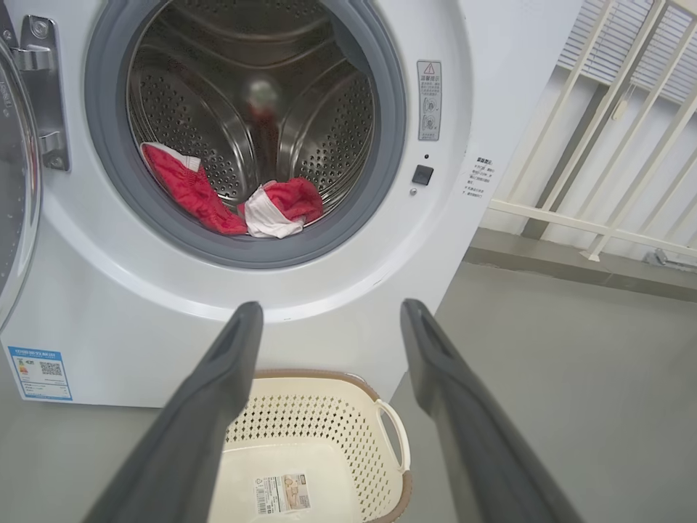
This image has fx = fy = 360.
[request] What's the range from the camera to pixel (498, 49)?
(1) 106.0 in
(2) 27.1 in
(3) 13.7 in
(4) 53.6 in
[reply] 3
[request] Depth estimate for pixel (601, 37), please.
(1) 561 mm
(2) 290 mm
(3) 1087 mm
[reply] 3
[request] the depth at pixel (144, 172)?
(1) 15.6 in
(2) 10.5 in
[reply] 1
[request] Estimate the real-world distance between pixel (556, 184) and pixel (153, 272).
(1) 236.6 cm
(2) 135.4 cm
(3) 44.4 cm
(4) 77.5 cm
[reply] 2
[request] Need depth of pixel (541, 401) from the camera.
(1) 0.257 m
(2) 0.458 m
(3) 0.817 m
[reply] 3
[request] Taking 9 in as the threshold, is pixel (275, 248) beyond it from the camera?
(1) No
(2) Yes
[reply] 2
